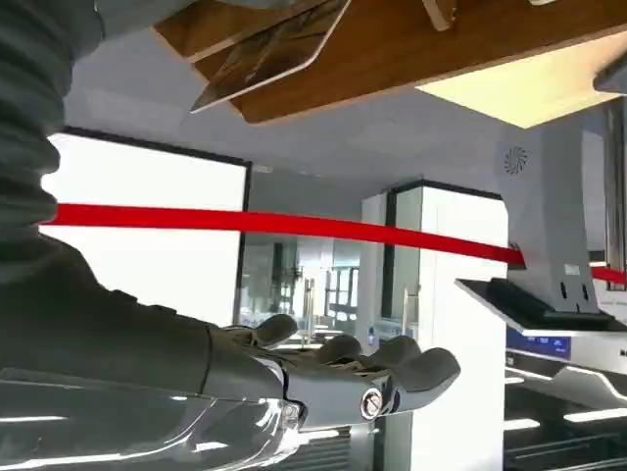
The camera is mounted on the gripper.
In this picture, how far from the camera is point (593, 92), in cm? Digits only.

40.9

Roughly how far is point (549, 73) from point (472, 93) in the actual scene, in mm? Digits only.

73

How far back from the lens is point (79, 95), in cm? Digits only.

233.2

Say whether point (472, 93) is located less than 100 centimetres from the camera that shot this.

Yes

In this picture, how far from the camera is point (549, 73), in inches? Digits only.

14.8

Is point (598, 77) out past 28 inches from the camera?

No

